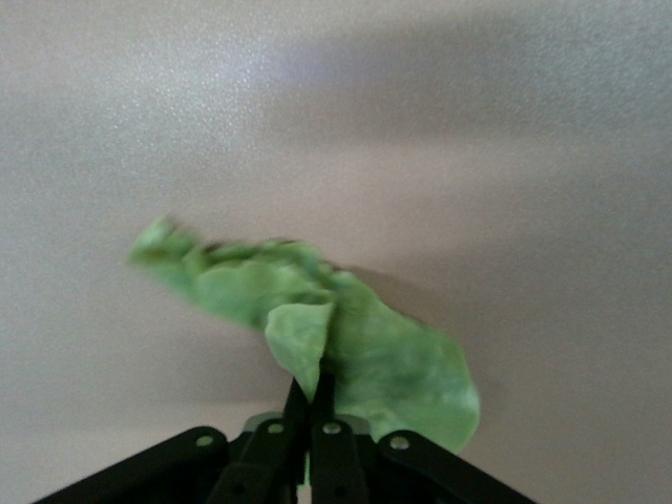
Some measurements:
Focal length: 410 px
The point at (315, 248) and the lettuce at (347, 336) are 1.3 inches apart.
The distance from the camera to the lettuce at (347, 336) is 5.9 inches.
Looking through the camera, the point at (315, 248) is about 5.8 inches away.
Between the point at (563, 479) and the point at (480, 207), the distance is 5.3 inches.
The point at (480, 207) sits 5.4 inches from the camera.
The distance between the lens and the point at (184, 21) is 4.8 inches.
